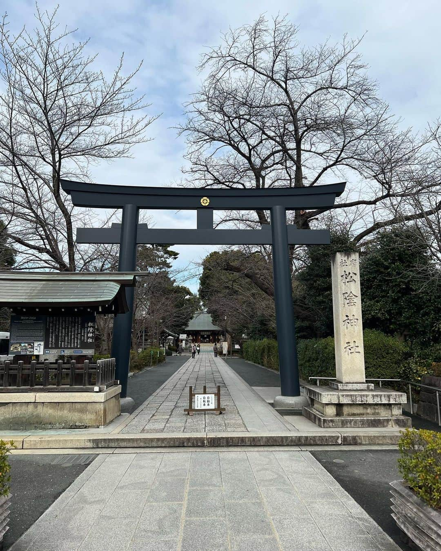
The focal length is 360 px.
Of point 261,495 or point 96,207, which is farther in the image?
point 96,207

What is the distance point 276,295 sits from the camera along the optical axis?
32.7 feet

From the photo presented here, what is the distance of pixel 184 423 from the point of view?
318 inches

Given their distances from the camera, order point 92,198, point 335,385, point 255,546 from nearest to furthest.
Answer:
1. point 255,546
2. point 335,385
3. point 92,198

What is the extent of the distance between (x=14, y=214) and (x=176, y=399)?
7.34 meters

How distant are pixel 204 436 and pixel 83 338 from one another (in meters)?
3.76

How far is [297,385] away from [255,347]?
19.2 m

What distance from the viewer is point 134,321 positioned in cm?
2634

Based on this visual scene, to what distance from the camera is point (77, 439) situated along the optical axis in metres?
6.76

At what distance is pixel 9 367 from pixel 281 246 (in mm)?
7174

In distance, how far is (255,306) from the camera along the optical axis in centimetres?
1970

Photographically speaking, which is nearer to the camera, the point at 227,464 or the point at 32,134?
the point at 227,464

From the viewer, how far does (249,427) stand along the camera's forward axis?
7.64m

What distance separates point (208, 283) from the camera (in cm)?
3669

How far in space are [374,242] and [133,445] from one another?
10.8 metres

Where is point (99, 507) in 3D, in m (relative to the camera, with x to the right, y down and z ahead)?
(-1.42, 2.73, 4.26)

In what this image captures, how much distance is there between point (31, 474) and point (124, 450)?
159 centimetres

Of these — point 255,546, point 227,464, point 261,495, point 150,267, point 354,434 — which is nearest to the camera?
point 255,546

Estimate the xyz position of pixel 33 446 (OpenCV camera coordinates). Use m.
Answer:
(-3.47, 3.17, 6.72)

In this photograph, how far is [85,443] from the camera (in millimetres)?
6754

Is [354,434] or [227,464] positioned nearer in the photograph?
[227,464]

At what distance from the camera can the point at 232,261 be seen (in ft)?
57.6

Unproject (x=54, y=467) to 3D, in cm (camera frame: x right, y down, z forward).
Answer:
(-265, 307, 577)
